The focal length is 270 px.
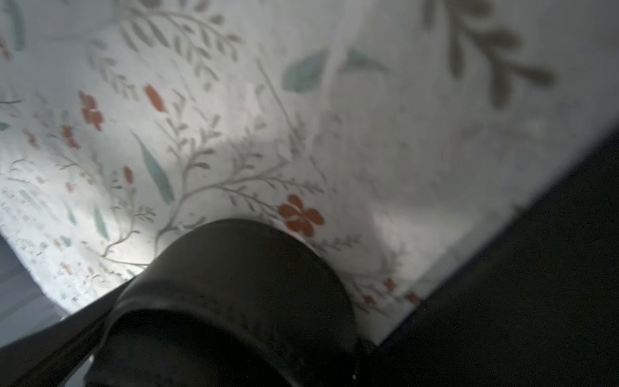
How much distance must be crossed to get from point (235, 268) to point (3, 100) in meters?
0.203

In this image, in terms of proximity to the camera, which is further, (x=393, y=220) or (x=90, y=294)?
(x=90, y=294)

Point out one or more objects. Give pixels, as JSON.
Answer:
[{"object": "belt", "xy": [243, 284]}]

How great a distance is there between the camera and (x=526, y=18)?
0.152ft

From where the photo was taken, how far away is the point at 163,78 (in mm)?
85

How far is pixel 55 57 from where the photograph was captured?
10.7 cm

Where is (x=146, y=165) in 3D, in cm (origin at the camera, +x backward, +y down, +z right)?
(-11.0, -1.1, -7.0)

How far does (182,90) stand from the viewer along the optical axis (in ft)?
0.273

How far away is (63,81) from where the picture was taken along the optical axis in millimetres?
112

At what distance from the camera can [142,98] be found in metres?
0.093

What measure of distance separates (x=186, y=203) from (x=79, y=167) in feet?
0.283

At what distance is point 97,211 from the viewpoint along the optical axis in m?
0.156

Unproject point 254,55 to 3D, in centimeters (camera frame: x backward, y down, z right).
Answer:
(-6.8, -3.2, -1.4)

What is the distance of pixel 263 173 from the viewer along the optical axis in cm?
8.3

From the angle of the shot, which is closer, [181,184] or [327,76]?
[327,76]

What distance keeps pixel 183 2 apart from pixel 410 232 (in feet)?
0.267

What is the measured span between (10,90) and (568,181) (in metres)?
0.242

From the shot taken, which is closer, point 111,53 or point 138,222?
point 111,53
